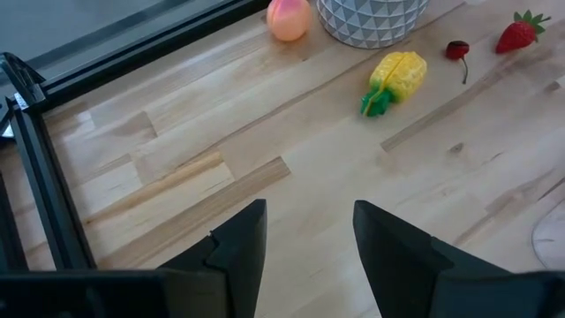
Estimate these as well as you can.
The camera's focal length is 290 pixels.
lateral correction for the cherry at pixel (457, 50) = right
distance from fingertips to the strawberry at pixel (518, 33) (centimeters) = 36.7
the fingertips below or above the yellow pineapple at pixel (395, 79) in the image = below
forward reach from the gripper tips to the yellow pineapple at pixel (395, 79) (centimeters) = 20.0
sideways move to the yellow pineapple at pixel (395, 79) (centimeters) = 9.9 to the right
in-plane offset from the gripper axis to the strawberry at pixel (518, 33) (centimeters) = 25.2 to the right, 8.3 up
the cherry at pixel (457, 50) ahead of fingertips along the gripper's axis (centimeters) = 25.5
